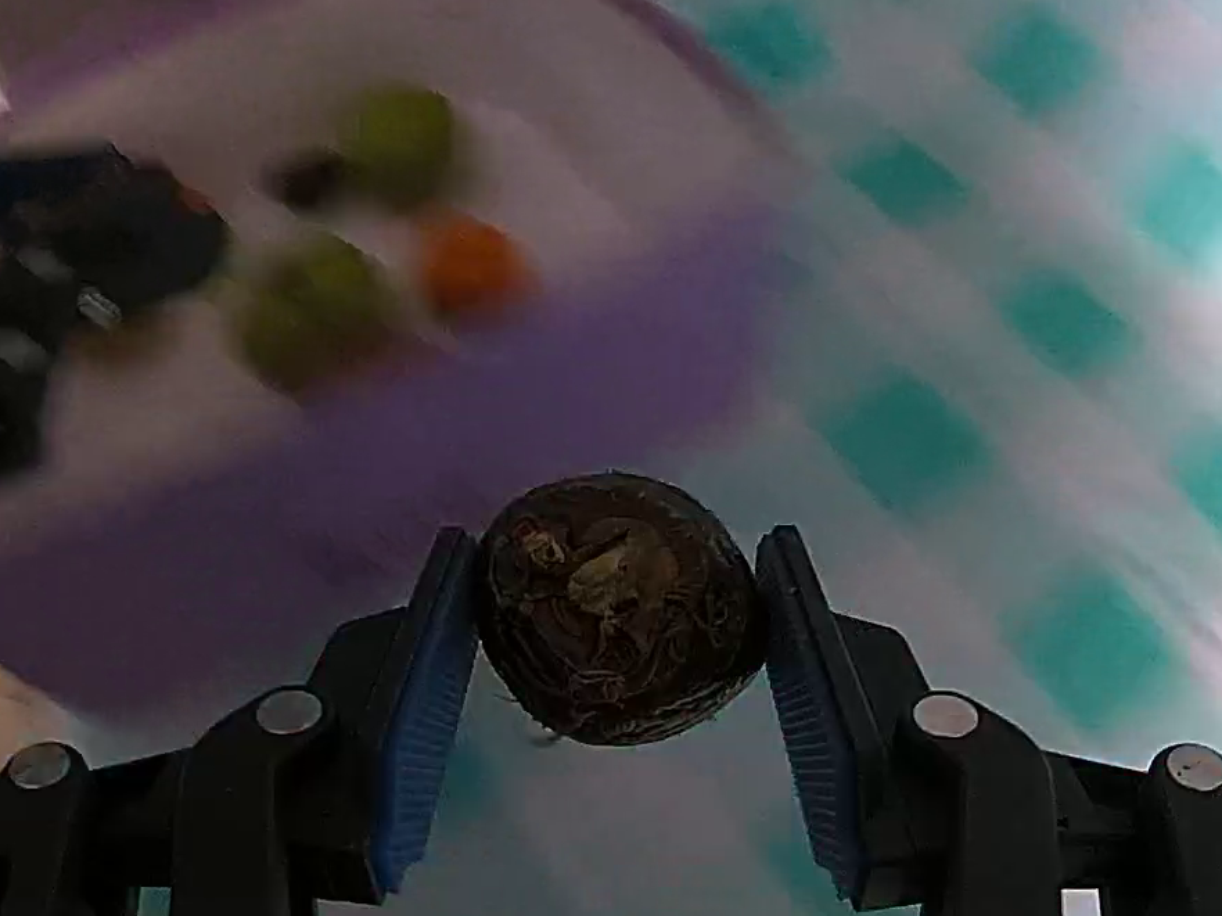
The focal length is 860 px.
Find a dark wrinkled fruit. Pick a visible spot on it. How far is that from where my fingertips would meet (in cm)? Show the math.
Where the fingertips would meet: at (617, 586), depth ~ 12.9 cm
Dark wrinkled fruit: at (622, 603), depth ~ 10.3 cm
Forward = object depth - fingertip depth = 10.3 - 12.9 = -2.6 cm
Right of the fingertips ~ 0.0 cm
Down from the fingertips ~ -0.5 cm
Distance = sqrt(forward**2 + right**2 + down**2) = sqrt((-2.6)**2 + 0.0**2 + (-0.5)**2) = 2.6 cm
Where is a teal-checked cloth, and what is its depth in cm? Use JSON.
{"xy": [1170, 257], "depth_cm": 36.6}
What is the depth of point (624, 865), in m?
0.231
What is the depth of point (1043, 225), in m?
0.387
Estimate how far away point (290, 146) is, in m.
0.417
